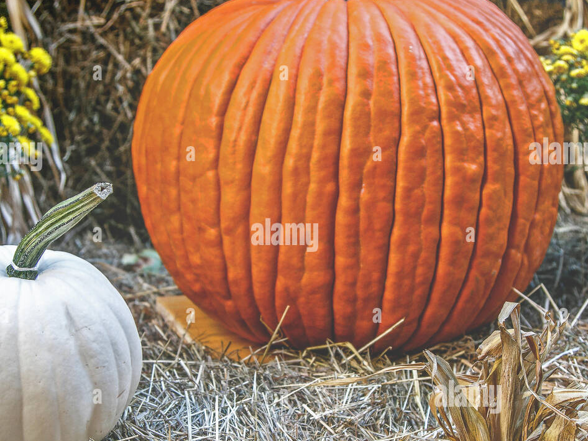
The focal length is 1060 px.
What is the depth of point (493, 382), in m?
0.938
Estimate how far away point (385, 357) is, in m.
1.192
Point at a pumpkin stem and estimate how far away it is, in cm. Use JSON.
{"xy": [53, 229], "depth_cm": 96.2}
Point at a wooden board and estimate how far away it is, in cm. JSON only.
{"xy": [206, 329], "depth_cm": 127.7}
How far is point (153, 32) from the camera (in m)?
1.604
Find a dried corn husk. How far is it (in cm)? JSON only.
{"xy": [532, 425], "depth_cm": 92.9}
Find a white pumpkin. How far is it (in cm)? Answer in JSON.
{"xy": [18, 352], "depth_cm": 93.5}
